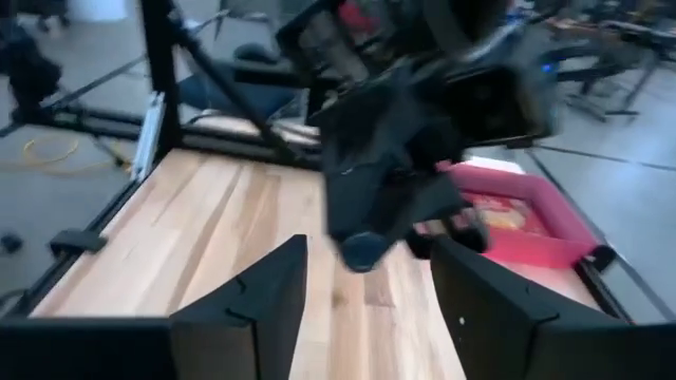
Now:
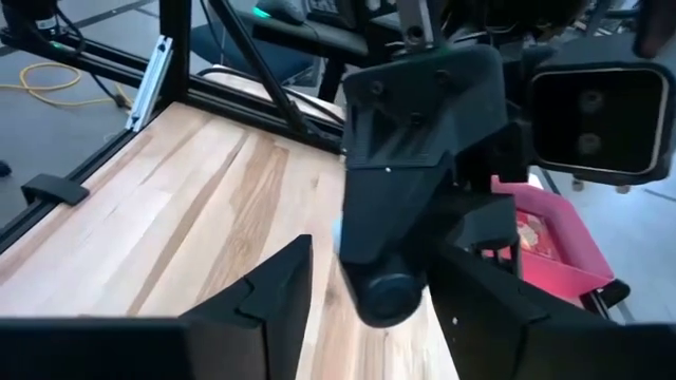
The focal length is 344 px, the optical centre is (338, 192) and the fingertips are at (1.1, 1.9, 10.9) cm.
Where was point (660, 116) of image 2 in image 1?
[518, 93]
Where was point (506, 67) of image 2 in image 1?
[416, 85]
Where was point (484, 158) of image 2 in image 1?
[423, 151]
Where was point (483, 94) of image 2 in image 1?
[399, 109]
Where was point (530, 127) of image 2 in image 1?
[450, 120]
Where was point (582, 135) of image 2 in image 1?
[486, 115]
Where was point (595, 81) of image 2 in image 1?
[480, 79]
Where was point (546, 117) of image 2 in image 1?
[459, 110]
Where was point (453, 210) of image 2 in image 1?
[404, 193]
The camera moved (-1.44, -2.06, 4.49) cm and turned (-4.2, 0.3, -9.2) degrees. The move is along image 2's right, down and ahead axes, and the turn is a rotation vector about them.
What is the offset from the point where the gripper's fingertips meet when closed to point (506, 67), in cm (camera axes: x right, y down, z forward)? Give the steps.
Match in image 1: (416, 85)
Lens distortion: small
Without the rotation = (416, 85) rotated by (4.2, -0.3, 9.2) degrees = (435, 71)
Shift in x = 435 − 506 = -71 px
Pixels from centre = 435 − 338 = 97 px
Depth = (focal length × move right − pixels from centre × move ahead) / shift = (344 × (-1.44) − 97 × 4.49) / (-71) = (-495.36 − 435.53) / (-71) = -930.89 / (-71) = 13.1 cm
Right of the camera = (x − centre x) × depth / focal length = (506 − 338) × 13.1 / 344 = 6.4 cm
Down from the camera = (y − centre y) × depth / focal length = (67 − 192) × 13.1 / 344 = -4.8 cm
Offset = (right, down, depth) − fingertips = (6.4, -4.8, 13.1) − (1.1, 1.9, 10.9) = (5.3, -6.7, 2.2) cm
Would the fingertips close on that exact spot? no
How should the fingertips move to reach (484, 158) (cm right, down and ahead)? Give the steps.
Match in image 1: (423, 151)
Lens distortion: small
Without the rotation = (423, 151) rotated by (4.2, -0.3, 9.2) degrees = (429, 140)
Shift in x = 429 − 484 = -55 px
Pixels from centre = 429 − 338 = 91 px
Depth = (focal length × move right − pixels from centre × move ahead) / shift = (344 × (-1.44) − 91 × 4.49) / (-55) = (-495.36 − 408.59) / (-55) = -903.95 / (-55) = 16.4 cm
Right of the camera = (x − centre x) × depth / focal length = (484 − 338) × 16.4 / 344 = 7.0 cm
Down from the camera = (y − centre y) × depth / focal length = (158 − 192) × 16.4 / 344 = -1.6 cm
Offset = (right, down, depth) − fingertips = (7.0, -1.6, 16.4) − (1.1, 1.9, 10.9) = (5.9, -3.5, 5.5) cm
Would the fingertips close on that exact spot? no
